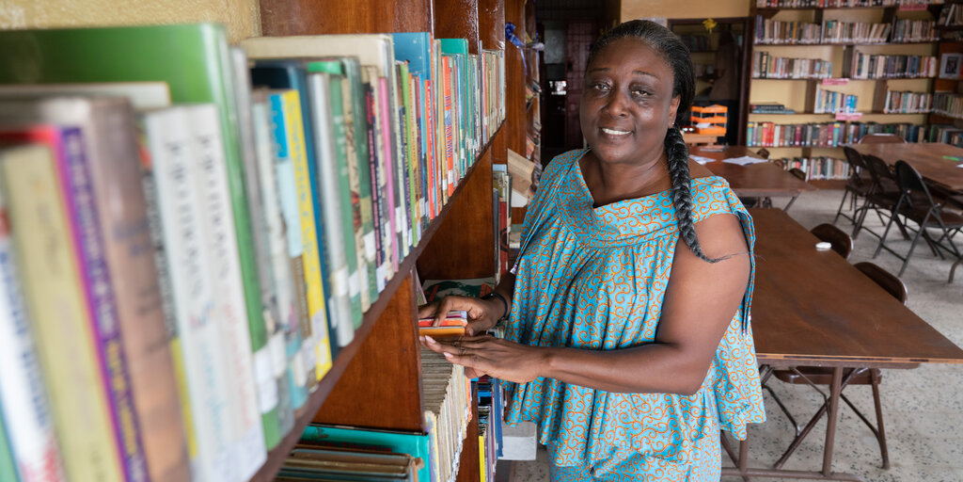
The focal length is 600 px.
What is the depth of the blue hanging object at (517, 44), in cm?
296.5
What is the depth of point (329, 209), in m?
0.540
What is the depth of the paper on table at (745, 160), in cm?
521.1
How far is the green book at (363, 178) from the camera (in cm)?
60.2
